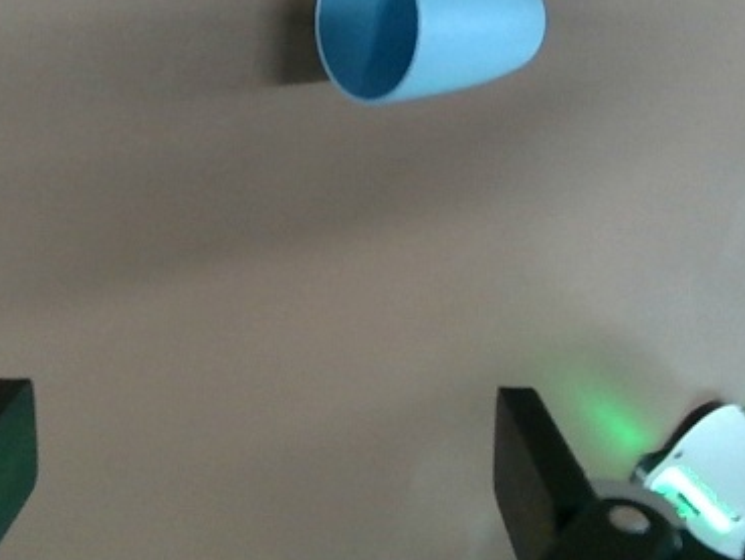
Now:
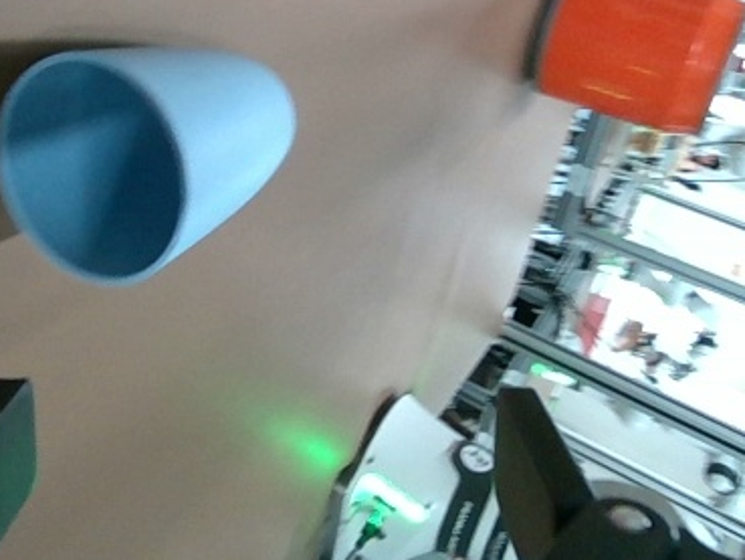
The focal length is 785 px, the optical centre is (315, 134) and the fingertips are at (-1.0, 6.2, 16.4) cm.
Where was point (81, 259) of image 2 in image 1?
[351, 87]
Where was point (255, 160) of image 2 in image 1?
[498, 50]
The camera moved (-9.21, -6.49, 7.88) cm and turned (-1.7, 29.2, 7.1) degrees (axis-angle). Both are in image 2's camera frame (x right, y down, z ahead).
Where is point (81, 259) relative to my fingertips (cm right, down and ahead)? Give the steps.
Match in image 1: (351, 87)
Lens distortion: small
With the camera's turn undone = (351, 87) rotated by (1.7, -29.2, -7.1) degrees = (-86, 79)
Shift in y = 79 - 259 = -180 px
Pixels from centre = 79 - 134 = -55 px
Depth = (focal length · move down - pixels from centre · move ahead) / shift = (785 · (-6.49) - (-55) · 7.88) / (-180) = (-5094.65 - (-433.4)) / (-180) = -4661.25 / (-180) = 25.9 cm
Right of the camera = (x - centre x) · depth / focal length = (81 - 315) · 25.9 / 785 = -7.7 cm
Down from the camera = (y - centre y) · depth / focal length = (259 - 134) · 25.9 / 785 = 4.1 cm
Offset = (right, down, depth) - fingertips = (-7.7, 4.1, 25.9) - (-1.0, 6.2, 16.4) = (-6.7, -2.1, 9.5) cm
If I closed now, would that point be between the fingertips? no
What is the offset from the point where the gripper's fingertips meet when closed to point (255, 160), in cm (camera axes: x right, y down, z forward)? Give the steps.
Match in image 1: (498, 50)
Lens distortion: small
With the camera's turn undone = (498, 50) rotated by (1.7, -29.2, -7.1) degrees = (76, 27)
Shift in x = 76 - 255 = -179 px
Pixels from centre = 76 - 315 = -239 px
Depth = (focal length · move right - pixels from centre · move ahead) / shift = (785 · (-9.21) - (-239) · 7.88) / (-179) = (-7229.85 - (-1883.32)) / (-179) = -5346.53 / (-179) = 29.9 cm
Right of the camera = (x - centre x) · depth / focal length = (255 - 315) · 29.9 / 785 = -2.3 cm
Down from the camera = (y - centre y) · depth / focal length = (160 - 134) · 29.9 / 785 = 1.0 cm
Offset = (right, down, depth) - fingertips = (-2.3, 1.0, 29.9) - (-1.0, 6.2, 16.4) = (-1.3, -5.2, 13.5) cm
If I closed now, would that point be between the fingertips? no
